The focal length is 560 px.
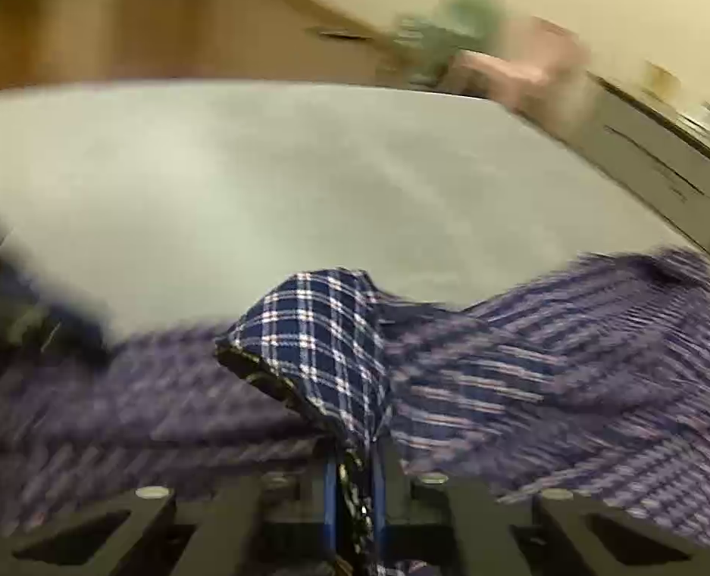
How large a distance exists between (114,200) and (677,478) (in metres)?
0.356

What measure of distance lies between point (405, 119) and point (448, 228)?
0.225 metres

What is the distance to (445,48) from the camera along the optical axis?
2.364m

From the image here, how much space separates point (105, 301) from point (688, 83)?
2.162 m

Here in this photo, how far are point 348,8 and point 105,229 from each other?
3.389 meters

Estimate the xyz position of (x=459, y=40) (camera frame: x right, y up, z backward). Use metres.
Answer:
(0.465, 1.119, -2.341)

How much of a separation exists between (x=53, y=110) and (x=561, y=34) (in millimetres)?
2235

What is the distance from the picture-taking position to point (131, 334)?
0.790 feet

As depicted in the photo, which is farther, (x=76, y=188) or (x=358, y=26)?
(x=358, y=26)

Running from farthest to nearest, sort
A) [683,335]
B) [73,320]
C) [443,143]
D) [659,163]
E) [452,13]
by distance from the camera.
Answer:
[452,13] > [659,163] > [443,143] > [683,335] > [73,320]

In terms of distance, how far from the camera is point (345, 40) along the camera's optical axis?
2989 mm

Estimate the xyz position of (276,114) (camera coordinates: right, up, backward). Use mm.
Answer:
(-71, 157, -491)

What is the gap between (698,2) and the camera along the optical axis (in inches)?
63.73

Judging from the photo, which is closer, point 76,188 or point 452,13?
point 76,188

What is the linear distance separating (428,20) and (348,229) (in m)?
2.478

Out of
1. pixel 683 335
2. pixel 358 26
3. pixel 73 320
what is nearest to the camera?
pixel 73 320

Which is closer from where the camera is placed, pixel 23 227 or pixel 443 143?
pixel 23 227

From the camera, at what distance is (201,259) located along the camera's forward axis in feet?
0.966

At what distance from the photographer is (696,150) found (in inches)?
58.10

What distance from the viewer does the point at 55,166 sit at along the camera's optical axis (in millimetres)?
333

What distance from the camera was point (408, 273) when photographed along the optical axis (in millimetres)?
337

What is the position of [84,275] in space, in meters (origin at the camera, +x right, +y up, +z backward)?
(-0.135, 0.008, -0.261)

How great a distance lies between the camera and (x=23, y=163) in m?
0.328
